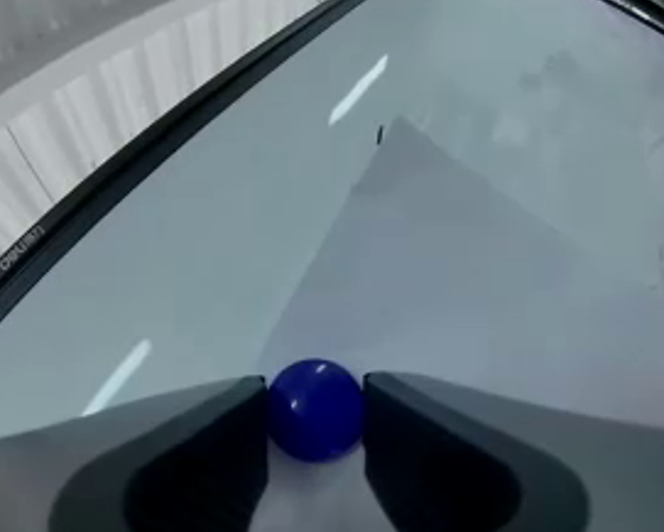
Operator: Say the depth of the sheet at <540, 261>.
Robot: 144 mm
Operator: the depth at pixel <317, 42>?
Robot: 189 mm
Operator: From the camera, how far is the magnet at <317, 408>?
Robot: 97 mm
Operator: Depth of pixel <292, 138> from the viewer?
Robot: 157 mm
